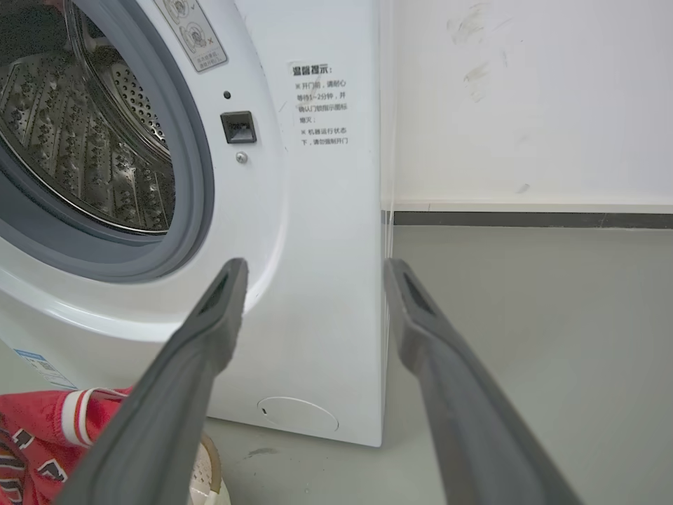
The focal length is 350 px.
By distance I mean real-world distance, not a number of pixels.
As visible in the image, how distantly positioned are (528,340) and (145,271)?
2.109ft

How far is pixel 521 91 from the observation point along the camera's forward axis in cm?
71.4

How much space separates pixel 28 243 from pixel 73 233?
50 millimetres

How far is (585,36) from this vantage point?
63.6 centimetres

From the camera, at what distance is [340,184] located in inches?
9.26

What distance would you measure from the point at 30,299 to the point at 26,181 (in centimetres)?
15.5

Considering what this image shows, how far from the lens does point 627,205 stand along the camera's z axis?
2.652 feet

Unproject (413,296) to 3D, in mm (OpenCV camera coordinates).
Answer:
(21, 12, 97)

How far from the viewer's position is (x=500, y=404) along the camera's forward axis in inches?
2.67

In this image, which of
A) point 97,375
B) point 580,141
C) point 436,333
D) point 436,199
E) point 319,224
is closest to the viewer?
point 436,333

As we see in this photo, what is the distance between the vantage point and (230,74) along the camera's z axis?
21.8cm

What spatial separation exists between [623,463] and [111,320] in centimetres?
71.7

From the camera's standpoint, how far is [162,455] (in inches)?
2.14

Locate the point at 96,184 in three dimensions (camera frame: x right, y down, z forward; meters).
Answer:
(-0.447, -0.128, 0.600)

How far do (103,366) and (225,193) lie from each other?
40.2 centimetres

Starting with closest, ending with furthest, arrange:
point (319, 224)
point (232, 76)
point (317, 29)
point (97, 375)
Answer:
point (317, 29)
point (232, 76)
point (319, 224)
point (97, 375)

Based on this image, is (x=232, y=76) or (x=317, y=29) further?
(x=232, y=76)

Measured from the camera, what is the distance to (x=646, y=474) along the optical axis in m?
0.465

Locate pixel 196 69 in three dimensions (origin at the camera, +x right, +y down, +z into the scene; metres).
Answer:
(-0.093, -0.122, 0.219)

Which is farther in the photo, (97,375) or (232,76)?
(97,375)

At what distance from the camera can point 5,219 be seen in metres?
0.356

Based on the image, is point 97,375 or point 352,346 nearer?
point 352,346
